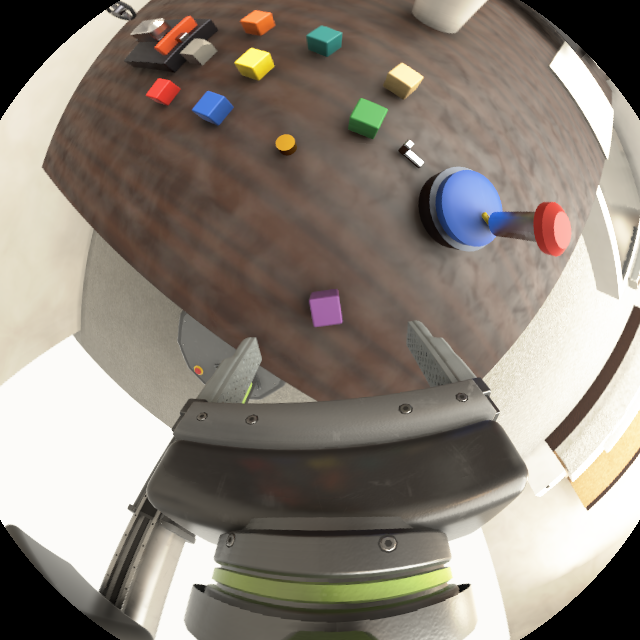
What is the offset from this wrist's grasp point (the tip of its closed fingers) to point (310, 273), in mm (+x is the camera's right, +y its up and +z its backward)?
(-18, 62, -62)

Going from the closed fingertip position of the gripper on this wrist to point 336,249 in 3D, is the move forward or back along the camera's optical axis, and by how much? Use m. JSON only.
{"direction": "forward", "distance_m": 0.052}

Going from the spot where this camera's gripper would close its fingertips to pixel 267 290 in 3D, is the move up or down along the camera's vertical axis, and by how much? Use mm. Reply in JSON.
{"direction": "up", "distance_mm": 47}

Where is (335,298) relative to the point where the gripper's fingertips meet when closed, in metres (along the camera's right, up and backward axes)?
(0.005, 0.035, -0.041)

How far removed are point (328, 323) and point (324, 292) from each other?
3.1cm

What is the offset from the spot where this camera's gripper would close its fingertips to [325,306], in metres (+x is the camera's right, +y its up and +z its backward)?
(-0.004, 0.028, -0.045)

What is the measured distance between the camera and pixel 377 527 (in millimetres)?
31

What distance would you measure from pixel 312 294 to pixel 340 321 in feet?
0.126

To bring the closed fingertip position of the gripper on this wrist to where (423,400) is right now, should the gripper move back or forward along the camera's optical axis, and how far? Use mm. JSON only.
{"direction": "back", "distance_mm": 96}

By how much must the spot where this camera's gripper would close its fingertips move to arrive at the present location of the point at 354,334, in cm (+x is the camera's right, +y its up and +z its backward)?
(2.9, 0.0, -8.5)

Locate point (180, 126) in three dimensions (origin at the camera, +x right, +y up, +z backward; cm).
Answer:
(-16.2, 22.5, -16.0)

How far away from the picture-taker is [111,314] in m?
1.095

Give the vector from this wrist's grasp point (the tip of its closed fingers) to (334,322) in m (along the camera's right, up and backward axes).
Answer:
(0.005, 0.013, -0.050)

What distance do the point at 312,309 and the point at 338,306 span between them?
2.4 cm

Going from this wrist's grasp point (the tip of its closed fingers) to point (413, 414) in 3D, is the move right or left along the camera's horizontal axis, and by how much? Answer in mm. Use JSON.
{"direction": "right", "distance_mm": 20}

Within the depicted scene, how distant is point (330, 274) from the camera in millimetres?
224

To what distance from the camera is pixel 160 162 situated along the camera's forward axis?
176mm

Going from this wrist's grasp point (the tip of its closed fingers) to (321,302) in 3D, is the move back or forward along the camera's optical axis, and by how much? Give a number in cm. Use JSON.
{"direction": "forward", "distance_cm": 4.3}

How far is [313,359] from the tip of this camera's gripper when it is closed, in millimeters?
104

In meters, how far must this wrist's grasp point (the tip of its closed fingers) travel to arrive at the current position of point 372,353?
0.109
